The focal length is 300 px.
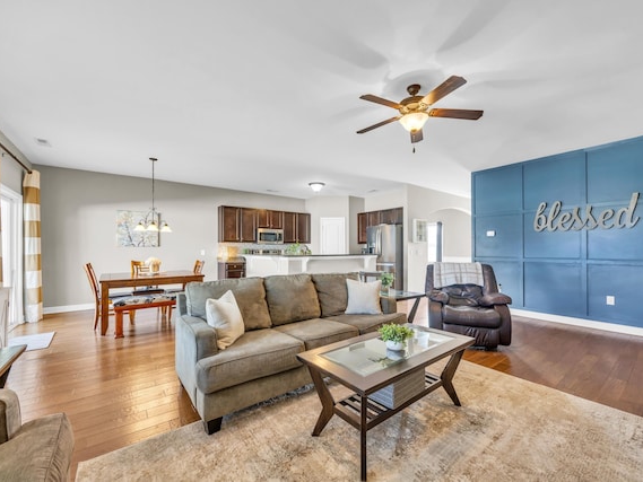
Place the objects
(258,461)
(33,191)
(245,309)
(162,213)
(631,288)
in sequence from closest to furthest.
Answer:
(258,461) < (245,309) < (631,288) < (33,191) < (162,213)

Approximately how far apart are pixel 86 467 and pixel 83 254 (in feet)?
17.4

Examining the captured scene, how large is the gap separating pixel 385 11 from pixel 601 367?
3681 millimetres

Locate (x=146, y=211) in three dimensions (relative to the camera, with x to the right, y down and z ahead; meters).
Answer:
(-3.62, -0.61, 6.33)

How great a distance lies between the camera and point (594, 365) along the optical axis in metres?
2.92

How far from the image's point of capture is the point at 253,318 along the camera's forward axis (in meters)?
2.72

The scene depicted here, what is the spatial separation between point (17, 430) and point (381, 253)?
6.42 metres

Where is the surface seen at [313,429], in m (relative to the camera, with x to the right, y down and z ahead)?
(-0.05, 1.22, 1.94)

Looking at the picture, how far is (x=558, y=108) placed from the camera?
10.1 feet

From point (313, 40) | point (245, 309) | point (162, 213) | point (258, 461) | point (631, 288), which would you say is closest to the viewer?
point (258, 461)

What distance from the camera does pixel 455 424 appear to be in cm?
197

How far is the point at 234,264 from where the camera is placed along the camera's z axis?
6.90 metres

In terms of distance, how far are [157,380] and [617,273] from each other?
19.0 ft

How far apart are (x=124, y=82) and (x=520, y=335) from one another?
523 centimetres

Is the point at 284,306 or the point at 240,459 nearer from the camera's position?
the point at 240,459

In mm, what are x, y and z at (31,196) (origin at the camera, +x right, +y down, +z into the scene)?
(-4519, -686, 4815)

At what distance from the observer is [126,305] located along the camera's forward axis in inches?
157

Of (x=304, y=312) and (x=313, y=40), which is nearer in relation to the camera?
(x=313, y=40)

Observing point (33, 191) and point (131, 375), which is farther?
point (33, 191)

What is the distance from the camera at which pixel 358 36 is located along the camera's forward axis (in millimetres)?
2027

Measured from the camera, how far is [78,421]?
2112mm

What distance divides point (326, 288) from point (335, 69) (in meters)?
2.12

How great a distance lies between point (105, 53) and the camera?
7.42ft
